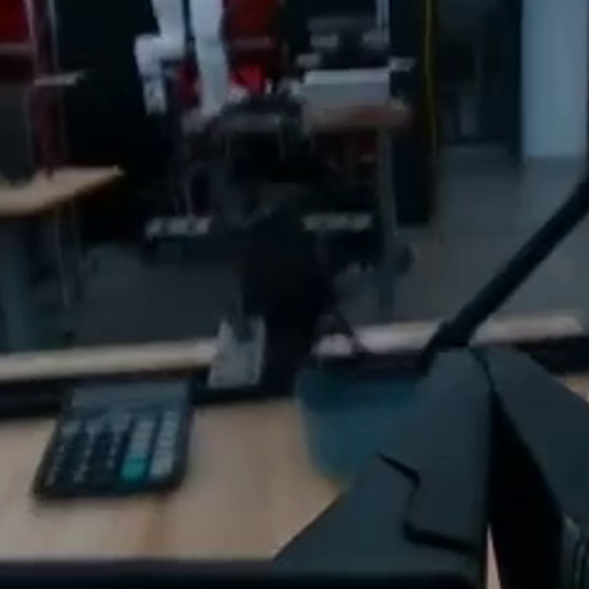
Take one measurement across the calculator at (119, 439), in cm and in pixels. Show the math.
Physical size ≈ 11.8 cm
Opposite edges: (48, 443), (188, 437)
Size in pixels = sqrt((188 - 48)^2 + (443 - 437)^2) = 140 px
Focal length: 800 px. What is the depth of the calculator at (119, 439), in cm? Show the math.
Distance from the camera = focal length * physical size / size in pixels = 800 * 11.8 / 140 = 67.4 cm
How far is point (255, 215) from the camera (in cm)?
58.0
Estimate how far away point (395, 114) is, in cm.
269.7
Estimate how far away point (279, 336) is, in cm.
79.9
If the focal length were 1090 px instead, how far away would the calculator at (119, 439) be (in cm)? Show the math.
Distance from the camera = focal length * physical size / size in pixels = 1090 * 11.8 / 140 = 91.9 cm
